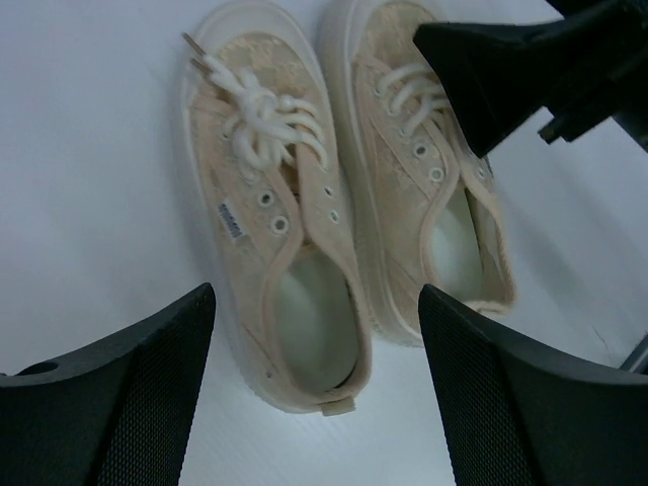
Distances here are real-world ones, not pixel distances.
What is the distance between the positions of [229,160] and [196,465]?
7.32 inches

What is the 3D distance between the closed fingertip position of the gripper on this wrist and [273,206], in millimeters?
65

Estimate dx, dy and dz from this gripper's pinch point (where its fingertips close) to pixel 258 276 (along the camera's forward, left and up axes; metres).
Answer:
(0.047, 0.029, 0.003)

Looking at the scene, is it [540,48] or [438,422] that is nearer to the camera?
[540,48]

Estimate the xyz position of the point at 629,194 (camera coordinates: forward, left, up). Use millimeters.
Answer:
(346, -268, 44)

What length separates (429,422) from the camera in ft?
0.932

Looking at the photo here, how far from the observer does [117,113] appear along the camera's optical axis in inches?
9.71

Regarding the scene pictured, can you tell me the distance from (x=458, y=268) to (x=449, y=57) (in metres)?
0.141

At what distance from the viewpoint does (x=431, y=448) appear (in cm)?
28.3

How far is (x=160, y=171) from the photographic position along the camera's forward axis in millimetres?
250

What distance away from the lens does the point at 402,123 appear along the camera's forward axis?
0.774 feet

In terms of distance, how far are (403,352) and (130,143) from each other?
0.230 metres

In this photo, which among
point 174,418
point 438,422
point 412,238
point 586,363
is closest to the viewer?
point 586,363

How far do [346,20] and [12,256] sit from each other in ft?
0.803

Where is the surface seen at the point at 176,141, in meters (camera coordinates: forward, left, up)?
(0.242, 0.091, 0.064)

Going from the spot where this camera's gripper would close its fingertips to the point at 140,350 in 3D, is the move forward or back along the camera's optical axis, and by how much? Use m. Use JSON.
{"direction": "back", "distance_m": 0.064}

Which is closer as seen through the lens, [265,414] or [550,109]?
[550,109]

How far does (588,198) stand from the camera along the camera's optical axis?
1.098ft

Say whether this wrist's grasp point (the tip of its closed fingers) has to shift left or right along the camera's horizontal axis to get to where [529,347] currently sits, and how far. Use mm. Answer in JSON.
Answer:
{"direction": "right", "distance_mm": 49}

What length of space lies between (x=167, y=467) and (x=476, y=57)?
21.5cm

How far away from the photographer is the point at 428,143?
229mm

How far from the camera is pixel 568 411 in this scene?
5.9 cm

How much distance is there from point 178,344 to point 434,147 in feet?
0.587

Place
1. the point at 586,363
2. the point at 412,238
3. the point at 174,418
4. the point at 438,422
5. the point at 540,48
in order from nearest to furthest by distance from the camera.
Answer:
the point at 586,363
the point at 174,418
the point at 540,48
the point at 412,238
the point at 438,422

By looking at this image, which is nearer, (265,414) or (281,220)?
(281,220)

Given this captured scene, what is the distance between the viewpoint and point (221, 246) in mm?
215

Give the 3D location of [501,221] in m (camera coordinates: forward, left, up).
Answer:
(0.230, -0.103, 0.014)
